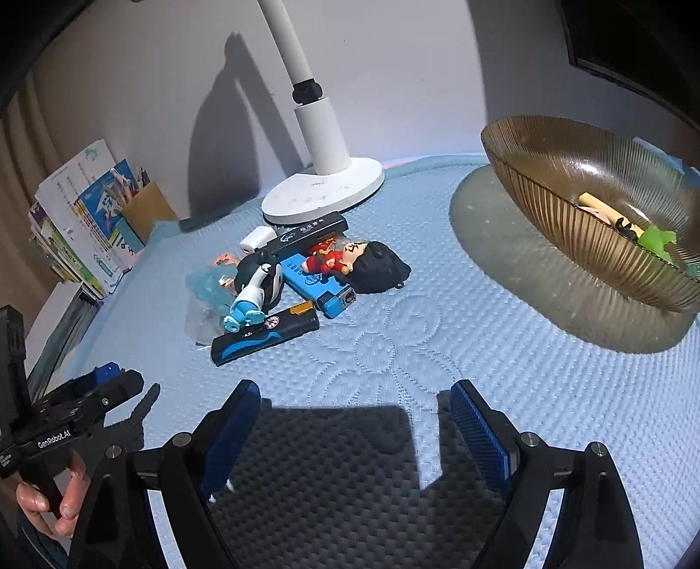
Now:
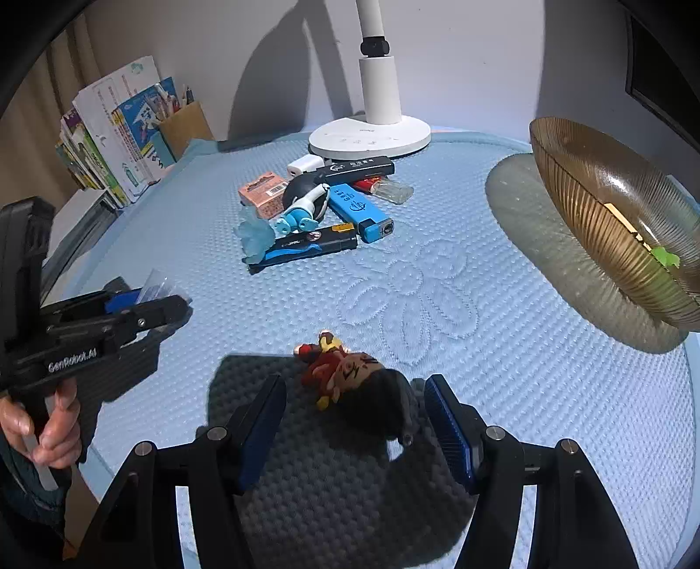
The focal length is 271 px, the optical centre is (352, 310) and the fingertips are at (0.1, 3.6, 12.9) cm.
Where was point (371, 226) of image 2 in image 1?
[331, 300]
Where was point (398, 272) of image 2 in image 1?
[367, 348]
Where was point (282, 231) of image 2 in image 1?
[232, 329]
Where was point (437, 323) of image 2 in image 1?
[417, 399]
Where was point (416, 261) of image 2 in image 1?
[385, 330]
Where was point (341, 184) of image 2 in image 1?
[294, 256]
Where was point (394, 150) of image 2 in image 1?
[347, 200]
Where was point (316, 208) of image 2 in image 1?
[266, 292]
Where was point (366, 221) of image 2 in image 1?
[324, 294]
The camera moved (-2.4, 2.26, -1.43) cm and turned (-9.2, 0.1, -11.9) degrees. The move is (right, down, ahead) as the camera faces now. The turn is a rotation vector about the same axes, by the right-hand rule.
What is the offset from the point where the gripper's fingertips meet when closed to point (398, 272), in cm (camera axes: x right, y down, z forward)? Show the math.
Match in image 1: (367, 348)
Lens distortion: small
Corrected for the turn = (367, 348) rotated by (9.2, -0.1, 11.9) degrees = (363, 307)
Disparity in x = 363 - 398 = -35 px
Pixels from centre = 363 - 352 = 11 px
Depth = (focal length * move right - pixels from centre * move ahead) / disparity = (271 * (-2.4) - 11 * (-1.43)) / (-35) = (-650.4 - (-15.73)) / (-35) = -634.67 / (-35) = 18.1 cm
Right of the camera = (x - centre x) * depth / focal length = (398 - 352) * 18.1 / 271 = 3.1 cm
Down from the camera = (y - centre y) * depth / focal length = (272 - 310) * 18.1 / 271 = -2.5 cm
Offset = (right, down, depth) - fingertips = (3.1, -2.5, 18.1) - (0.1, 3.6, 12.9) = (3.0, -6.1, 5.2) cm
Is that point where the fingertips would close? no
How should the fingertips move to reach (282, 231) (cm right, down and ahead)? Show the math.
Match in image 1: (232, 329)
Lens distortion: too large to triangulate
Depth: about 17.3 cm
Right of the camera: about -4.7 cm
Down from the camera: about -5.3 cm
Offset = (right, down, depth) - fingertips = (-4.7, -5.3, 17.3) - (0.1, 3.6, 12.9) = (-4.8, -8.9, 4.4) cm
Is that point where the fingertips would close? no
